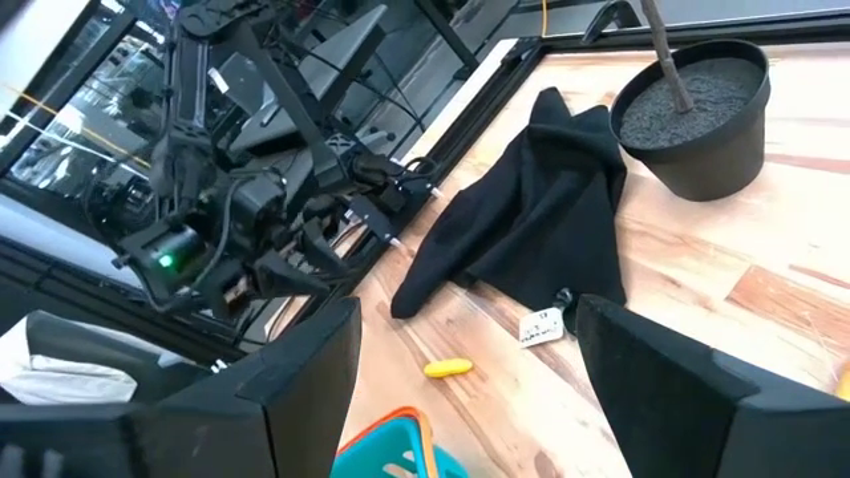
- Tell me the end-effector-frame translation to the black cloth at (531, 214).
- It's 10.2 centimetres to the right, 9.0 centimetres down and 37.6 centimetres forward.
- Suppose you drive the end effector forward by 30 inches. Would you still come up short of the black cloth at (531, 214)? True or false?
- False
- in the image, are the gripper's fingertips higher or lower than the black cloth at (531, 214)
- In the image, the gripper's fingertips appear lower than the black cloth at (531, 214).
